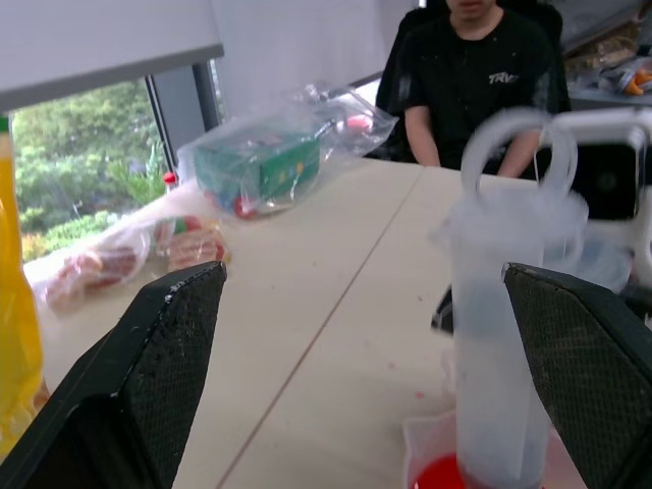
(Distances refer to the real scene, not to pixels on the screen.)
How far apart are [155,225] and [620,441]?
578 mm

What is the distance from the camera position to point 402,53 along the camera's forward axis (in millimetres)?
1157

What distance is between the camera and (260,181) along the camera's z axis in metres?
0.602

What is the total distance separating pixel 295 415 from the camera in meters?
0.334

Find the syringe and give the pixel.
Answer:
[499, 326]

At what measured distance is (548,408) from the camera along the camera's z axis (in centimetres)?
8.1

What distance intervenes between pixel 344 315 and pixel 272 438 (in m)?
0.153

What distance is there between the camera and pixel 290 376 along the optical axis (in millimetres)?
368

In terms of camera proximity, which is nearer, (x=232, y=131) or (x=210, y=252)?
(x=210, y=252)

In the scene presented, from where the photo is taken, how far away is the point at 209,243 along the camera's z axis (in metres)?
0.527

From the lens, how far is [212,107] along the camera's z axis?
1114 mm

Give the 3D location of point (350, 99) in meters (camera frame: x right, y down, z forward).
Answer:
(0.051, -0.285, 0.773)

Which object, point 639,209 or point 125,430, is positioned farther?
point 639,209

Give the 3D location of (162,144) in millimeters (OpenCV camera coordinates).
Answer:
(-501, -318, 1238)

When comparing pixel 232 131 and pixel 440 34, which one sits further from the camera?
pixel 440 34

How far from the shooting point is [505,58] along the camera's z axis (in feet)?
3.303

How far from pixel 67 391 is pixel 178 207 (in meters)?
0.643

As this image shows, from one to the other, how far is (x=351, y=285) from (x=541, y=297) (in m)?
0.391
